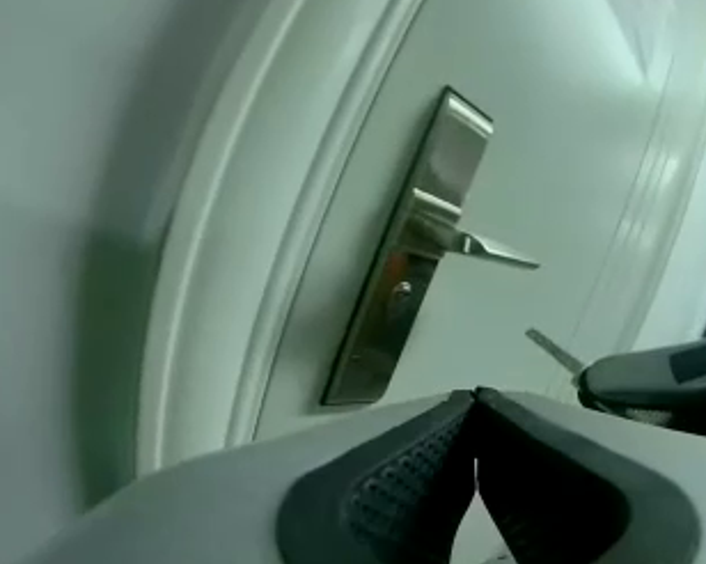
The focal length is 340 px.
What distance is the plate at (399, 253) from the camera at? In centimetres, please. around 31.6cm
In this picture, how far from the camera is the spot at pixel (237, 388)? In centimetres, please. around 30.5cm
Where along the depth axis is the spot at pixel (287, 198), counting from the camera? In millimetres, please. around 253mm
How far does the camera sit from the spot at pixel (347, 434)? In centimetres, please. around 8.7cm
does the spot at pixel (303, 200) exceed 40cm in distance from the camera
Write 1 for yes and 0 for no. 0
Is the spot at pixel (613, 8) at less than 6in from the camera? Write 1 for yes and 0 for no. 0
